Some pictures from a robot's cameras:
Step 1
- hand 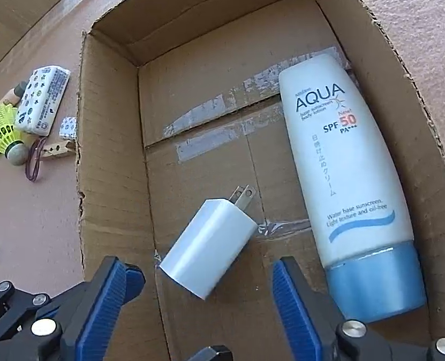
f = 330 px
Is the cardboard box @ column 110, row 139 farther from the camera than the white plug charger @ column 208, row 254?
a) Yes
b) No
a) Yes
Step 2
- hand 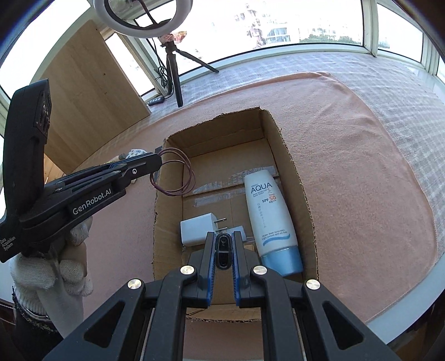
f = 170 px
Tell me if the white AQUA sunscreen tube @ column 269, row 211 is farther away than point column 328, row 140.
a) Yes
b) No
b) No
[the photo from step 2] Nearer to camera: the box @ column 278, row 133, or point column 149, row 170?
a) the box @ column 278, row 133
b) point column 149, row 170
b) point column 149, row 170
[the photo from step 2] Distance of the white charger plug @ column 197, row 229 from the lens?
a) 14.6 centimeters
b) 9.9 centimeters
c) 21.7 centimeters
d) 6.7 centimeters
c) 21.7 centimeters
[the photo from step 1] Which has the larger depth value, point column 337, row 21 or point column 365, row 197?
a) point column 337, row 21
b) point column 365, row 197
a) point column 337, row 21
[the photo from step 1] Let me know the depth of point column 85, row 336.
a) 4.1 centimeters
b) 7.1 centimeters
b) 7.1 centimeters
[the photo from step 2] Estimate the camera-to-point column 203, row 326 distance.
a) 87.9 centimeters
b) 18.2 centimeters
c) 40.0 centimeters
b) 18.2 centimeters
